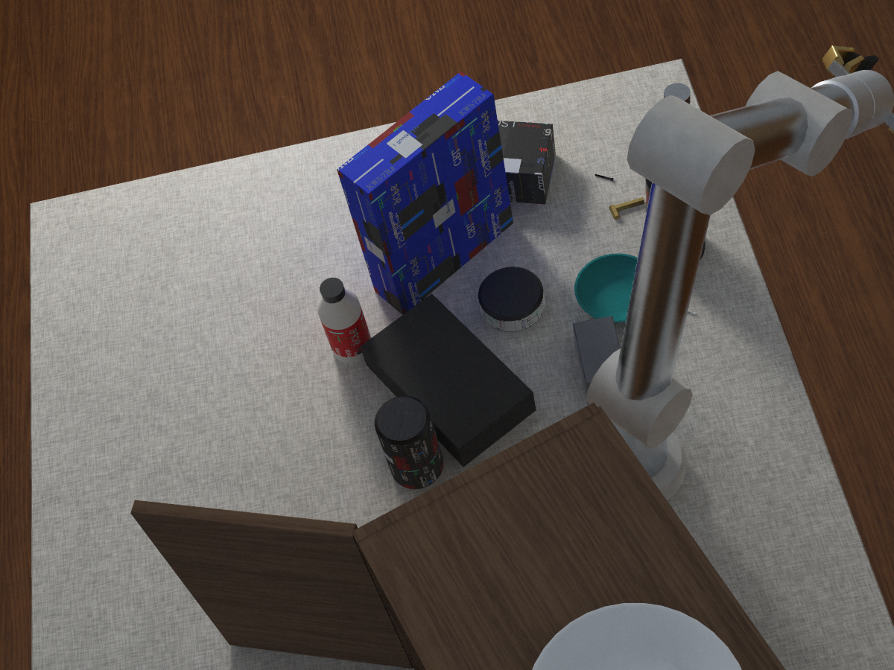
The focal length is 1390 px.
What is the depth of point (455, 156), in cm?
170.0
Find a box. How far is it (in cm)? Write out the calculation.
Position in the image: (449, 378)
Opposite edges: (394, 320), (503, 435)
Span in the image = sqrt((503 - 394)**2 + (435 - 320)**2) = 158 px
Physical span ~ 20.8 cm
Distance = focal length * physical span / span in the image = 1390 * 20.8 / 158 = 183.0 cm
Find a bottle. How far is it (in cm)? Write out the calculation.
Position in the image: (343, 321)
Opposite edges: (323, 326), (362, 313)
Span in the image = sqrt((362 - 323)**2 + (326 - 313)**2) = 41 px
Physical span ~ 5.2 cm
Distance = focal length * physical span / span in the image = 1390 * 5.2 / 41 = 176.3 cm
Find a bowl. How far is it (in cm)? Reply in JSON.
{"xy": [606, 286], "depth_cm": 181.4}
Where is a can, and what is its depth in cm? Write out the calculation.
Position in the image: (409, 442)
Opposite edges: (384, 451), (435, 434)
Span in the image = sqrt((435 - 384)**2 + (451 - 434)**2) = 54 px
Physical span ~ 6.2 cm
Distance = focal length * physical span / span in the image = 1390 * 6.2 / 54 = 159.6 cm
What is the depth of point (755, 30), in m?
3.21
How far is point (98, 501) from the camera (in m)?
1.75
